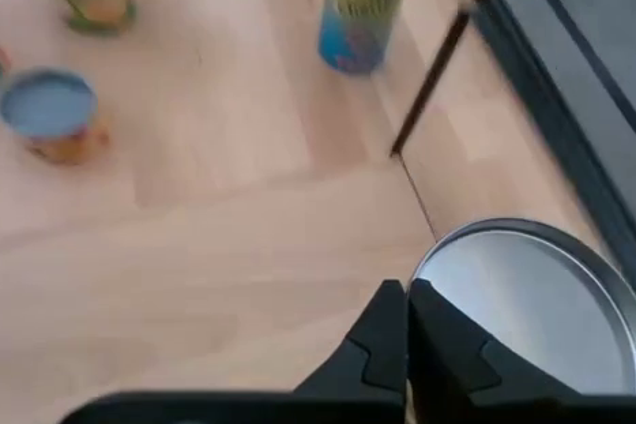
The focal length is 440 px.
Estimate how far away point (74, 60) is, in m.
0.37
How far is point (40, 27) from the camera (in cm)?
38.0
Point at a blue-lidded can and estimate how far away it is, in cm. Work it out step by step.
Location: (361, 3)
Edges: (321, 21), (392, 29)
Size in pixels = sqrt((392 - 321)**2 + (29 - 21)**2) = 71 px
Actual size ~ 6.2 cm
Depth = focal length * actual size / size in pixels = 440 * 6.2 / 71 = 38.4 cm
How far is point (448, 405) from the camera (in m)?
0.07
